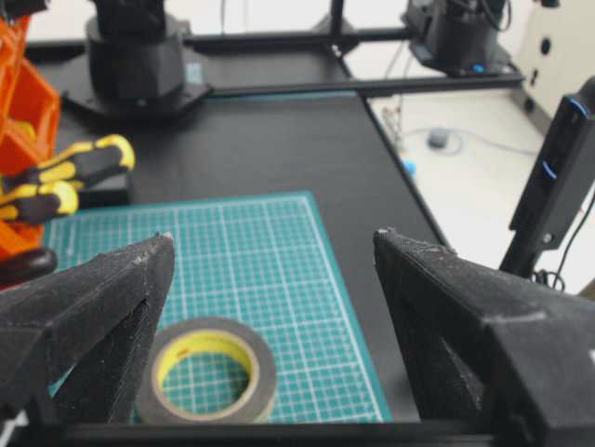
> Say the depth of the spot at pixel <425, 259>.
approx. 12.5 cm
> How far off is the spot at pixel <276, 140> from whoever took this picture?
approx. 76.8 cm
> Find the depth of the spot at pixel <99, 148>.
approx. 42.0 cm
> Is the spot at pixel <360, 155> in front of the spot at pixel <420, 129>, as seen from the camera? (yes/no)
yes
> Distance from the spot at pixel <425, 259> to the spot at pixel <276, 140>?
approx. 65.4 cm
